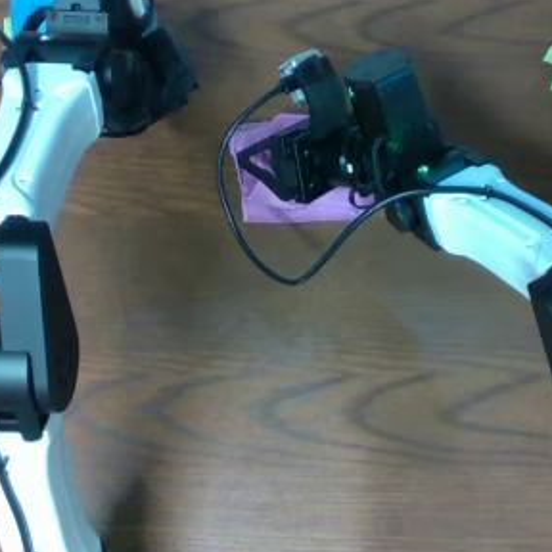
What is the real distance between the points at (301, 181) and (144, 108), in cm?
16.3
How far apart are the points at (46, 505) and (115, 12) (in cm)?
40.1
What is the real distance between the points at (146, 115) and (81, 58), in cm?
19.0
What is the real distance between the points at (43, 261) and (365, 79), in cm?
32.2
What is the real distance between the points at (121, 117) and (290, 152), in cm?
17.8
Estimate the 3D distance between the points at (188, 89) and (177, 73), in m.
0.018
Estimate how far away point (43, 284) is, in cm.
50.5
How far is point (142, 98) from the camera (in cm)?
79.7
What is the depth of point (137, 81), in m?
0.778
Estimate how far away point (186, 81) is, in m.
0.822
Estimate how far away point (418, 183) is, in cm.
69.8
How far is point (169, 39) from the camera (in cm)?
82.0
